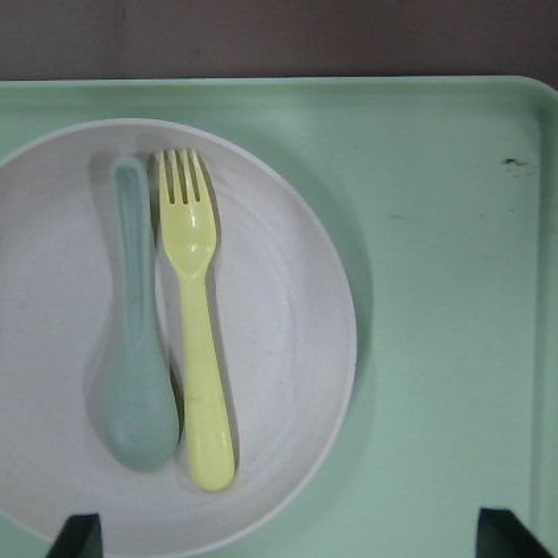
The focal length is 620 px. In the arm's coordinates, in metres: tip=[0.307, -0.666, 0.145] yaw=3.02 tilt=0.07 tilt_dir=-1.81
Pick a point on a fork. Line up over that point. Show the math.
Fork: pixel (188, 225)
Where the gripper would land: (265, 415)
Offset right in the image ~ -0.034 m
Offset up in the image ~ 0.093 m
Image right, in the arm's axes = (cos(yaw), sin(yaw)) = (cos(3.02), sin(3.02)) = (-0.993, 0.121)
Image up, in the arm's axes = (-sin(yaw), cos(yaw)) = (-0.121, -0.993)
Move = offset right * image right + offset up * image up = -0.034 * (-0.993, 0.121) + 0.093 * (-0.121, -0.993) = (0.023, -0.096) m
Goal = tip + move = (0.307, -0.666) + (0.023, -0.096) = (0.330, -0.762) m
Distance to move = sqrt(0.023**2 + (-0.096)**2) = 0.099 m
Lined up already (within 0.02 m)? 0.099 >= 0.02, so no
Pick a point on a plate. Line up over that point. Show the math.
Plate: pixel (15, 310)
Where the gripper would land: (265, 415)
Offset right in the image ~ -0.119 m
Offset up in the image ~ 0.055 m
Image right, in the arm's axes = (cos(yaw), sin(yaw)) = (cos(3.02), sin(3.02)) = (-0.993, 0.121)
Image up, in the arm's axes = (-sin(yaw), cos(yaw)) = (-0.121, -0.993)
Move = offset right * image right + offset up * image up = -0.119 * (-0.993, 0.121) + 0.055 * (-0.121, -0.993) = (0.112, -0.069) m
Goal = tip + move = (0.307, -0.666) + (0.112, -0.069) = (0.419, -0.735) m
Distance to move = sqrt(0.112**2 + (-0.069)**2) = 0.132 m
Lined up already (within 0.02 m)? 0.132 >= 0.02, so no
